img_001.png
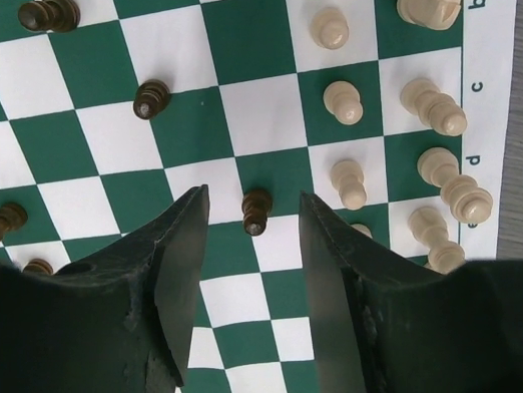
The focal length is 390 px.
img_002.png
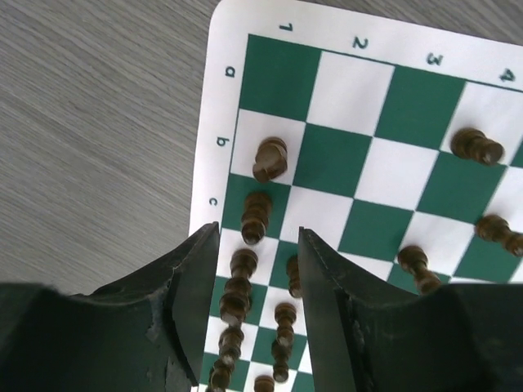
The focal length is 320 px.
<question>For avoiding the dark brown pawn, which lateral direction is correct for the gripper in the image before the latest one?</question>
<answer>right</answer>
